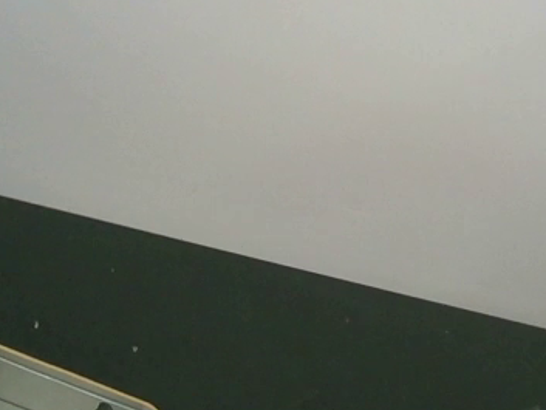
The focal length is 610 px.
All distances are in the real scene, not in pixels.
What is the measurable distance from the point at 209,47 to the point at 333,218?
0.249 metres

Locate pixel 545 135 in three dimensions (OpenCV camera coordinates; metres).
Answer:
(0.323, -0.083, 0.701)

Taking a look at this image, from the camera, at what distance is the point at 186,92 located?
65.9cm

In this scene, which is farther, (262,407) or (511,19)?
(511,19)

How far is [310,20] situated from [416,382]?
39.2 centimetres

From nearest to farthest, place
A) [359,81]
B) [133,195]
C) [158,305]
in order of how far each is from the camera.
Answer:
[158,305]
[359,81]
[133,195]

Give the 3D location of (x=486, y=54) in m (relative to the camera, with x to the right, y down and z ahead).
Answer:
(0.232, -0.163, 0.652)

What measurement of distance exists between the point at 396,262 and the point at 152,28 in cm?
40.5

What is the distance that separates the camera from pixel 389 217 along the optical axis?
2.442 ft

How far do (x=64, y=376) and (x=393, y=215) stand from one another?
446 mm

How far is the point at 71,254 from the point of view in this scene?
0.632 m

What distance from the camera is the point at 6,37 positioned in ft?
2.055

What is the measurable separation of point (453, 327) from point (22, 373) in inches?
20.04

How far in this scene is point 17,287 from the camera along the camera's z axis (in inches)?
22.35

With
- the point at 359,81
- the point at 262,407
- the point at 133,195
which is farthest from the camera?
the point at 133,195

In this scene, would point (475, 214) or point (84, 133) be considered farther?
point (475, 214)

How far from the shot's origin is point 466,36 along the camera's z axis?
0.641 metres

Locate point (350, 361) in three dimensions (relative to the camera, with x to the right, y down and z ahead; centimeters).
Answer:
(8.1, 16.3, 62.0)

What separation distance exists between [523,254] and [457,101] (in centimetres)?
24.6

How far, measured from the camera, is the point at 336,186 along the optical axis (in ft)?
2.364

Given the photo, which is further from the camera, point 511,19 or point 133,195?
point 133,195

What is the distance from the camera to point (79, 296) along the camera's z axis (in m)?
0.582

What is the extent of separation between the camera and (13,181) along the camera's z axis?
699 mm
